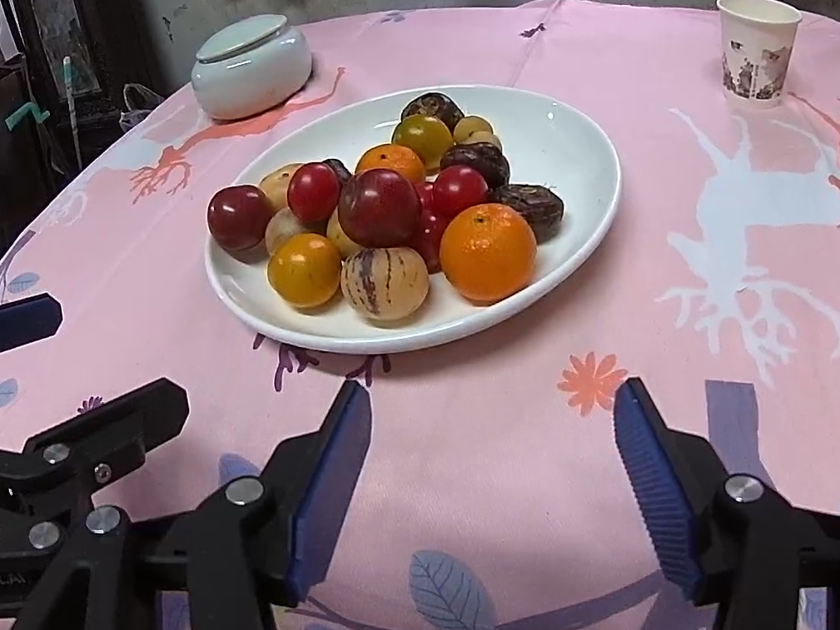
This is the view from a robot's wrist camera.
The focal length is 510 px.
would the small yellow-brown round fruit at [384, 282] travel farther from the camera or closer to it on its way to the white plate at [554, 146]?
Farther.
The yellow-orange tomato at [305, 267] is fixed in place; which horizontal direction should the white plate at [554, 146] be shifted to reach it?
Left.
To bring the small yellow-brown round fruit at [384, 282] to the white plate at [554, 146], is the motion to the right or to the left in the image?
Right.
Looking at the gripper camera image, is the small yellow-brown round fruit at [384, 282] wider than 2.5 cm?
Yep.
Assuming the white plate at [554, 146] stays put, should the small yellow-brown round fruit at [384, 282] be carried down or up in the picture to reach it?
Up.
